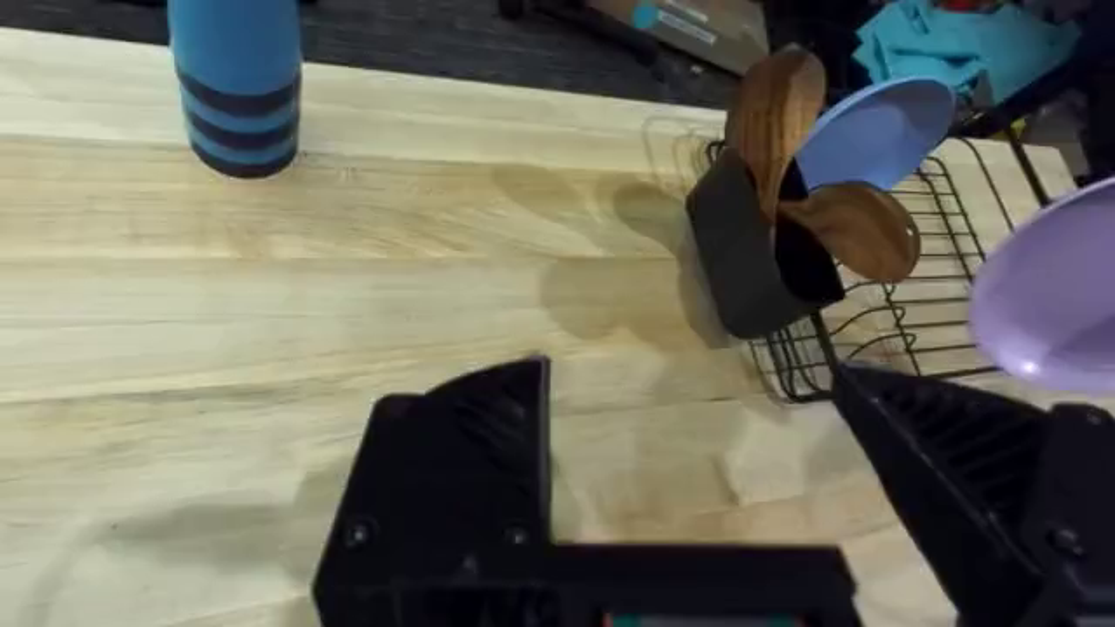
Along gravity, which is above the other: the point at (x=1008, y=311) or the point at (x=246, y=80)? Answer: point at (x=1008, y=311)
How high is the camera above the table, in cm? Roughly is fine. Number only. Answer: 45
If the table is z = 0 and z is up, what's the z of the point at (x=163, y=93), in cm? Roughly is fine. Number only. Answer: 0
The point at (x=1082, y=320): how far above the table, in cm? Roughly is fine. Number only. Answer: 22
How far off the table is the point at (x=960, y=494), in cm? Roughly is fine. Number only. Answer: 37
